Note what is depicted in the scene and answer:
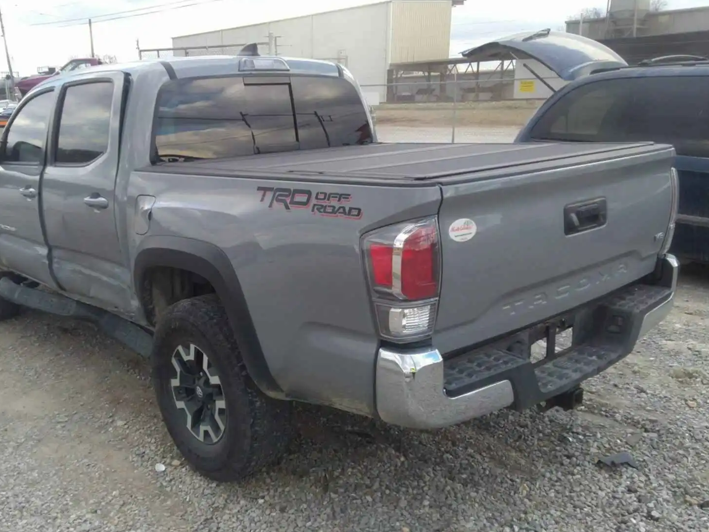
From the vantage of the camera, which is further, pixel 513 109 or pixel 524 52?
pixel 513 109

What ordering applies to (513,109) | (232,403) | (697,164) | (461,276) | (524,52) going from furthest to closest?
(513,109) > (524,52) > (697,164) > (232,403) > (461,276)

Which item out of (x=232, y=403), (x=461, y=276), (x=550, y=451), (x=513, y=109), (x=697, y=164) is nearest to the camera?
(x=461, y=276)

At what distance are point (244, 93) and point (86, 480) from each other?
7.32 ft

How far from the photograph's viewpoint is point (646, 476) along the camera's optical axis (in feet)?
10.9

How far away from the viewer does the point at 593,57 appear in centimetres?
688

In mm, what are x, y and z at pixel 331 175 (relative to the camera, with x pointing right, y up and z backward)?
(-90, 344, -2677)

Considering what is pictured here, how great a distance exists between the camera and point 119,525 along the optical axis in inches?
118

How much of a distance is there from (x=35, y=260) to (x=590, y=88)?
4.91m

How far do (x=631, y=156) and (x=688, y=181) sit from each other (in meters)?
3.19

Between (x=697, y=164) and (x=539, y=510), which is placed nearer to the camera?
(x=539, y=510)

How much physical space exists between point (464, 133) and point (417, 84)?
2.88m

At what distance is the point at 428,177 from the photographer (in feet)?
8.09

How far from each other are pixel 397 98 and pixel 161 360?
1281 inches

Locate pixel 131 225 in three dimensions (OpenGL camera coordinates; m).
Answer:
(-1.11, 0.20, -3.46)

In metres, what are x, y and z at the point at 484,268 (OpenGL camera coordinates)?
(0.47, -0.01, -2.57)

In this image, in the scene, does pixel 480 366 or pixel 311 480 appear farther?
pixel 311 480

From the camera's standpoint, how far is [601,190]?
9.96 feet

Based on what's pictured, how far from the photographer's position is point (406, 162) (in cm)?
314

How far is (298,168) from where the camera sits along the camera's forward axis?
10.00 feet

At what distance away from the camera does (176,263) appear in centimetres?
313

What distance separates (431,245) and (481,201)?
0.90 feet

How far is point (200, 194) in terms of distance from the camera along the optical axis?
9.98 ft
